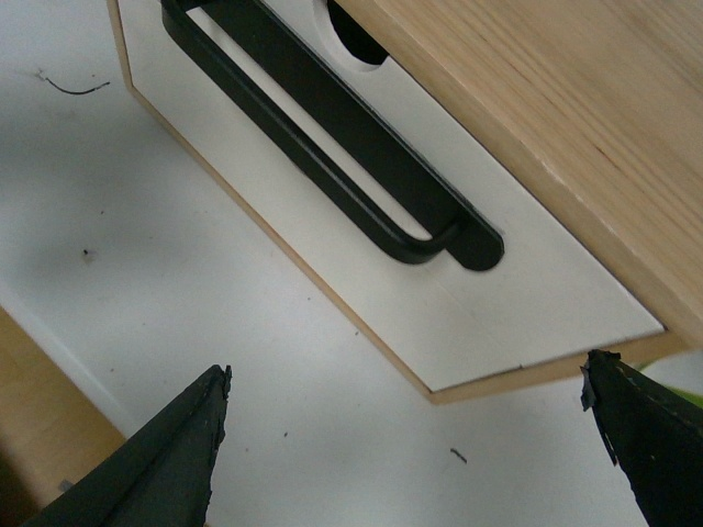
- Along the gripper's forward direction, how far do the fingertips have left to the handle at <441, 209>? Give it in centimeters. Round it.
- 10cm forward.
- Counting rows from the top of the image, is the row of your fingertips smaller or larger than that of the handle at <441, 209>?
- The row number is larger for the fingertips.
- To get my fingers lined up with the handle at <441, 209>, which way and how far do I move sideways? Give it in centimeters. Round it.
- Roughly 3cm right.
